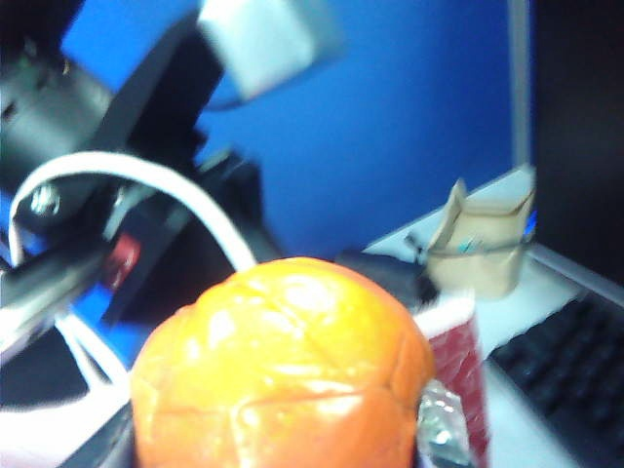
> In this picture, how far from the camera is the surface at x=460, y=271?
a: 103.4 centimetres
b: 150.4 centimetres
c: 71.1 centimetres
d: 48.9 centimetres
d: 48.9 centimetres
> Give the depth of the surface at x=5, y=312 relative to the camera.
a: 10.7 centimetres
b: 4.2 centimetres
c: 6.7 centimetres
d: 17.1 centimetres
a: 10.7 centimetres
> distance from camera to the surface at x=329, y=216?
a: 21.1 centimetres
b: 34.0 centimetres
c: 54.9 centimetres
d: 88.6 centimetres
c: 54.9 centimetres
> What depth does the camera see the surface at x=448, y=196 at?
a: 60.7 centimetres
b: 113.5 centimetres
a: 60.7 centimetres
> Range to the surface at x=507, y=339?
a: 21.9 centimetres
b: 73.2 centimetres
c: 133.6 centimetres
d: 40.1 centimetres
d: 40.1 centimetres
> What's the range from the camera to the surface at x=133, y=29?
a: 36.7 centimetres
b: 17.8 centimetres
a: 36.7 centimetres
